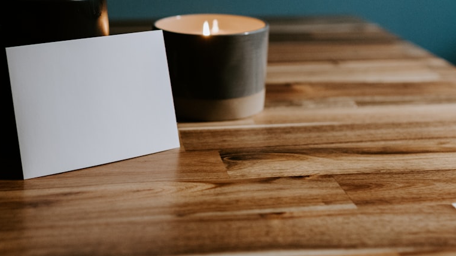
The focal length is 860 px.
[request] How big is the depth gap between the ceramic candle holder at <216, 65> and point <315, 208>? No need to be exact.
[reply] Around 0.14 metres.
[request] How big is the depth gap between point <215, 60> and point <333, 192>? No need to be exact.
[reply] Around 0.11 metres.
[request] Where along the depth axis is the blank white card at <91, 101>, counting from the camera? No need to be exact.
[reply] Around 0.66 metres.
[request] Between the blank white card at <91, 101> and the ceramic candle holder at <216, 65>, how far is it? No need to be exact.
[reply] Around 0.13 metres.
